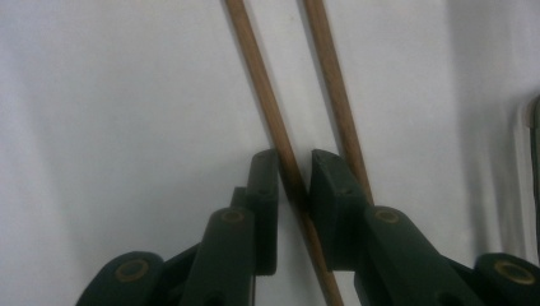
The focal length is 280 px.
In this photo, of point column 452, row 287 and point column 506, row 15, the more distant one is point column 506, row 15.
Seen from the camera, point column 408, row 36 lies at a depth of eleven centimetres.
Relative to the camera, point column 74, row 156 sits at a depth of ten centimetres.
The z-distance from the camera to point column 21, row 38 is ten centimetres.
